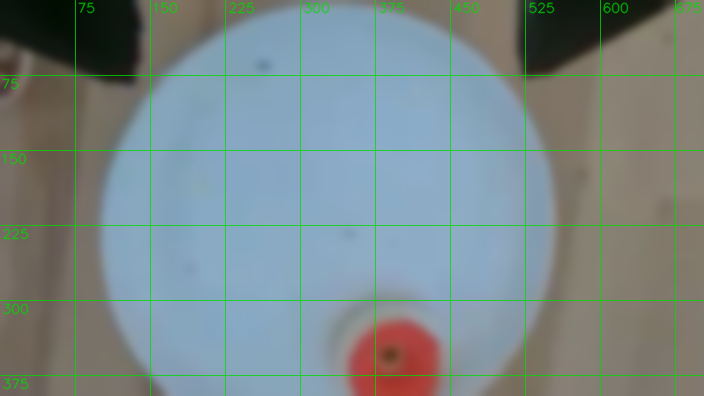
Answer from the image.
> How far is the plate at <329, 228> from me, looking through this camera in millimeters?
282 mm
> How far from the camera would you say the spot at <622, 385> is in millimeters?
323 mm
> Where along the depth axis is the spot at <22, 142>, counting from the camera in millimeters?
278 mm
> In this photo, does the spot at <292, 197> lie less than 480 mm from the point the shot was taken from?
yes
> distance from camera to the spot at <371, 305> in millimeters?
283 mm
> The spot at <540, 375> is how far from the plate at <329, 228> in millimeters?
141 mm
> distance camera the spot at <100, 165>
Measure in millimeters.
282 mm
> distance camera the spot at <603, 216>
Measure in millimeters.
313 mm
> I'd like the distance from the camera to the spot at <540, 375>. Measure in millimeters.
315 mm
